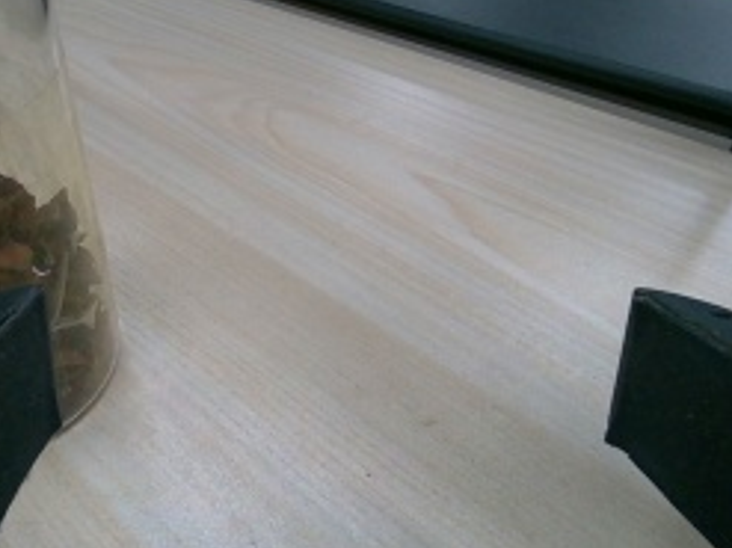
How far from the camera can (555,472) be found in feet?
0.490

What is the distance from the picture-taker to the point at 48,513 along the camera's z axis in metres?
0.126

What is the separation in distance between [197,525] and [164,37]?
0.256m

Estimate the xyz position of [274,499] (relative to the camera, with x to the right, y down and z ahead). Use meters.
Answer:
(-0.020, 0.048, 0.135)

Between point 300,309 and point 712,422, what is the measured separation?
112 millimetres

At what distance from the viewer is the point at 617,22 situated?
0.339 metres

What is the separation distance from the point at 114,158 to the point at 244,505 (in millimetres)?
144

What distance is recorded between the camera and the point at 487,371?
168 millimetres

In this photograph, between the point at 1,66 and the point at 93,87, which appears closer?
the point at 1,66

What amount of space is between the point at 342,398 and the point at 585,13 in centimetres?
27.6

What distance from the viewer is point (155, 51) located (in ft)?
0.966

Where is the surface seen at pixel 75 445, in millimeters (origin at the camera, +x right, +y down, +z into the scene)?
(-66, 39, 138)

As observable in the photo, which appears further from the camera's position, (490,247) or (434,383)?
(490,247)

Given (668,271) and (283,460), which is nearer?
(283,460)

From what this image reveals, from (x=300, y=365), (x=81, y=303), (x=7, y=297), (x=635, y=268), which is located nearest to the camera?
(x=7, y=297)

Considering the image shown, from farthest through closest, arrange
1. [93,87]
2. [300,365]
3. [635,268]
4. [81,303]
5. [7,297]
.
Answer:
1. [93,87]
2. [635,268]
3. [300,365]
4. [81,303]
5. [7,297]

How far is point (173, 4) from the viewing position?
1.121 ft

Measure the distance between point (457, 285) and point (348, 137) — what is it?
0.285 feet

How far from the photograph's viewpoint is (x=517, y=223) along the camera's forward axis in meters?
0.218

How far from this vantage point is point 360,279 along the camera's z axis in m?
0.189

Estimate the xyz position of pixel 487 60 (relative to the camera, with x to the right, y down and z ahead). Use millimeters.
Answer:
(56, -100, 313)

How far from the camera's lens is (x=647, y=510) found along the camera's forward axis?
14.5cm

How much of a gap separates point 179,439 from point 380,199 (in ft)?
0.361
